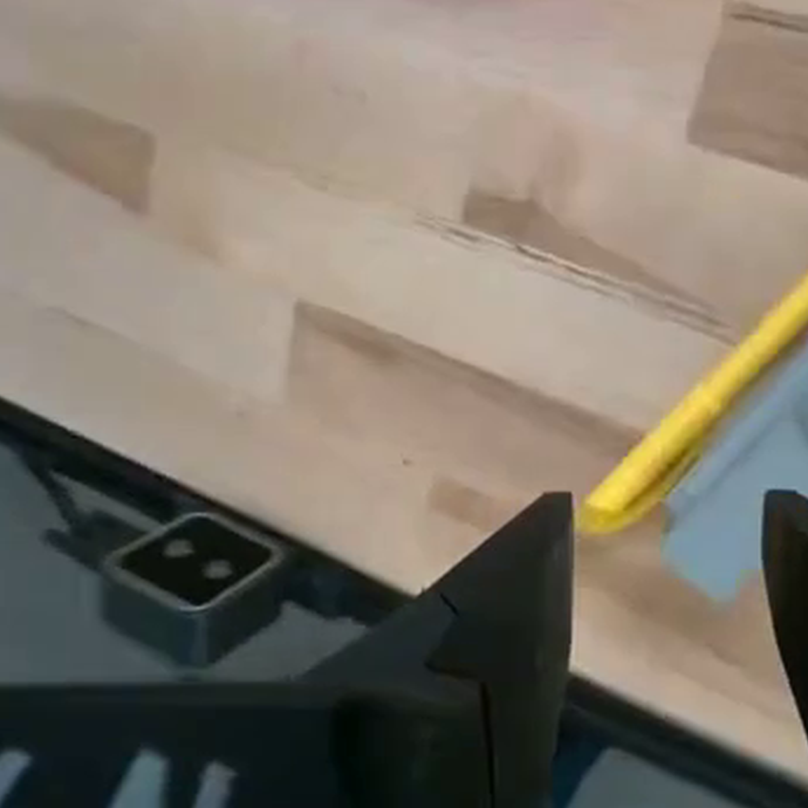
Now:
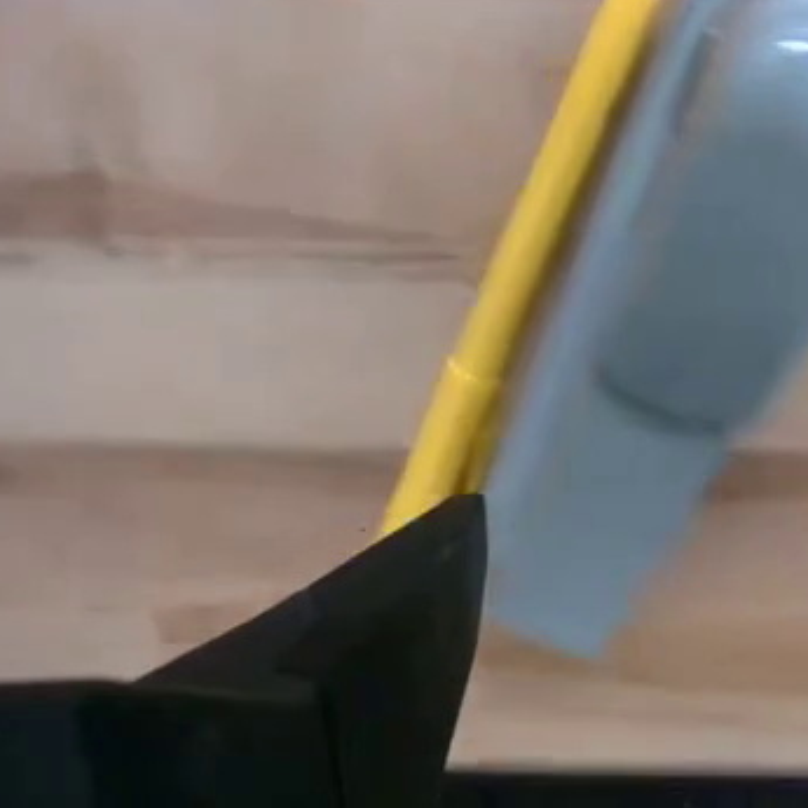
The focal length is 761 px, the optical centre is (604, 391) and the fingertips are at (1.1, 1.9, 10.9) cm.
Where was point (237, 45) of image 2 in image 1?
[649, 164]
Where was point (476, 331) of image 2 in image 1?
[725, 371]
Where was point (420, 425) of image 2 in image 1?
[660, 420]
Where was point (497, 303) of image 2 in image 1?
[745, 359]
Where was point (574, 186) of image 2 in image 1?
out of view
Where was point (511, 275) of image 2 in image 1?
[760, 345]
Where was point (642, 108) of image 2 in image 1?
out of view
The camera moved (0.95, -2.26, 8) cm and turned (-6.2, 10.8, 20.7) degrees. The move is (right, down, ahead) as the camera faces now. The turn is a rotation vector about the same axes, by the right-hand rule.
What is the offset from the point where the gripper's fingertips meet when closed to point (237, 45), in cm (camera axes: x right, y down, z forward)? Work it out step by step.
Match in image 1: (649, 164)
Lens distortion: small
Corrected for the turn = (649, 164) rotated by (6.2, -10.8, -20.7) degrees = (403, 93)
Disparity in x = 403 - 237 = 166 px
Pixels from centre = 403 - 604 = -201 px
Depth = (focal length * move right - pixels from centre * move ahead) / disparity = (761 * 0.95 - (-201) * 8) / 166 = (722.95 - (-1608)) / 166 = 2330.95 / 166 = 14.0 cm
Right of the camera = (x - centre x) * depth / focal length = (237 - 604) * 14.0 / 761 = -6.8 cm
Down from the camera = (y - centre y) * depth / focal length = (45 - 391) * 14.0 / 761 = -6.4 cm
From the fingertips = (right, down, depth) - fingertips = (-6.8, -6.4, 14.0) - (1.1, 1.9, 10.9) = (-7.9, -8.3, 3.1) cm
Between the fingers? no
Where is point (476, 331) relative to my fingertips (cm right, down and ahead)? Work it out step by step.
Match in image 1: (725, 371)
Lens distortion: small
Corrected for the turn = (725, 371) rotated by (6.2, -10.8, -20.7) degrees = (554, 274)
Disparity in x = 554 - 476 = 78 px
Pixels from centre = 554 - 604 = -50 px
Depth = (focal length * move right - pixels from centre * move ahead) / disparity = (761 * 0.95 - (-50) * 8) / 78 = (722.95 - (-400)) / 78 = 1122.95 / 78 = 14.4 cm
Right of the camera = (x - centre x) * depth / focal length = (476 - 604) * 14.4 / 761 = -2.4 cm
Down from the camera = (y - centre y) * depth / focal length = (331 - 391) * 14.4 / 761 = -1.1 cm
From the fingertips = (right, down, depth) - fingertips = (-2.4, -1.1, 14.4) - (1.1, 1.9, 10.9) = (-3.5, -3.0, 3.5) cm
Between the fingers? no
